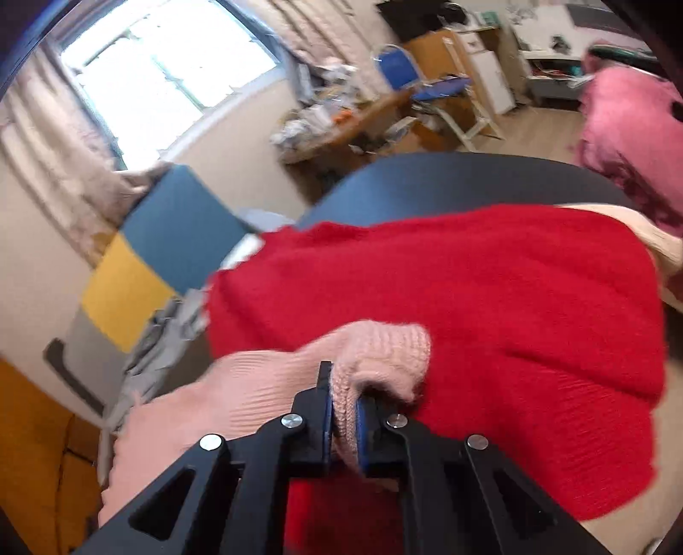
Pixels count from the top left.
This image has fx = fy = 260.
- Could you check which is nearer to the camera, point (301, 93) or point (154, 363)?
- Point (154, 363).
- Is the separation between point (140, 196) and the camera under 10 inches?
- no
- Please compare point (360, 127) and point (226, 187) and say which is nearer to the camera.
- Closer: point (360, 127)
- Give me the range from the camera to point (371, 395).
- That's 3.8 inches.
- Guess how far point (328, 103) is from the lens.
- 36.0 inches from the camera.
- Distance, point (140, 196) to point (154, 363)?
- Best guess: 26.0 inches.
